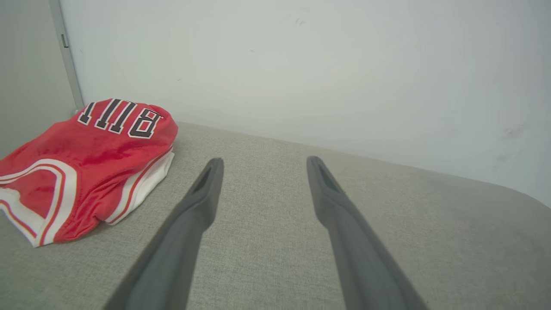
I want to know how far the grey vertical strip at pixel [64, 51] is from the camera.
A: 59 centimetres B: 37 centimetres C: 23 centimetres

A: 59 centimetres

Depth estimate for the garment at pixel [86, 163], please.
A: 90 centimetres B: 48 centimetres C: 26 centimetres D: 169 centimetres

C: 26 centimetres

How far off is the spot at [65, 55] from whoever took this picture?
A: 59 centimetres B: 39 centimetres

A: 59 centimetres

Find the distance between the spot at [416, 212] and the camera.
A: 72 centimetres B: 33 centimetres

B: 33 centimetres

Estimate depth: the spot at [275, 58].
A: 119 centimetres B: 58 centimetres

B: 58 centimetres

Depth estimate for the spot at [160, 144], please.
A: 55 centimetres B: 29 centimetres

B: 29 centimetres

